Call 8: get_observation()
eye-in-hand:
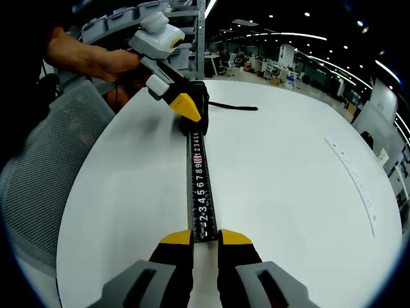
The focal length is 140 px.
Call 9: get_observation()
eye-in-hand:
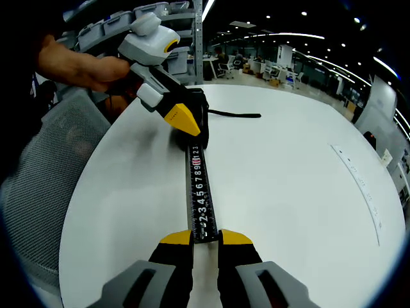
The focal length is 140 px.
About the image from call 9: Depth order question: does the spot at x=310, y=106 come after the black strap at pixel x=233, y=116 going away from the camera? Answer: Yes
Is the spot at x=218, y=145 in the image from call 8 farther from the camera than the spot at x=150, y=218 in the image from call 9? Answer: Yes
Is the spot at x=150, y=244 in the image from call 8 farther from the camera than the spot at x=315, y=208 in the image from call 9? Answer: No
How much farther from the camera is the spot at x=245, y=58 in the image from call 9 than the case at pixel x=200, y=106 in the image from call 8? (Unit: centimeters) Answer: 375.4 cm
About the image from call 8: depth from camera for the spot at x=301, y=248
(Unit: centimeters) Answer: Approx. 11.0 cm
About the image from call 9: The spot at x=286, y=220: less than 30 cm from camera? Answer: Yes
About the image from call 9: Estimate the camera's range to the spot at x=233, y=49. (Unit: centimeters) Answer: Approx. 401.1 cm
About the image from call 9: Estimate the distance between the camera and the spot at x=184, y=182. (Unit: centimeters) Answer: Approx. 17.5 cm
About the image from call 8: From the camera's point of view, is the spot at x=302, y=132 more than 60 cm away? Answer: No
